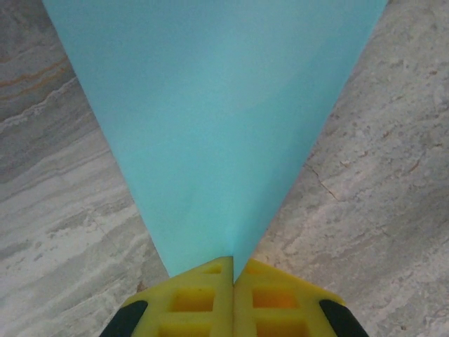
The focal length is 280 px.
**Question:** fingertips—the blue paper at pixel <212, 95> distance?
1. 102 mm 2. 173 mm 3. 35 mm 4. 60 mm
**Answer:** 4

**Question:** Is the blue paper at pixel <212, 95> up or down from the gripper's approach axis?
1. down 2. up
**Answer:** 2

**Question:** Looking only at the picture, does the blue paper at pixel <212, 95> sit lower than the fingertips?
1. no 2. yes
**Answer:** 1

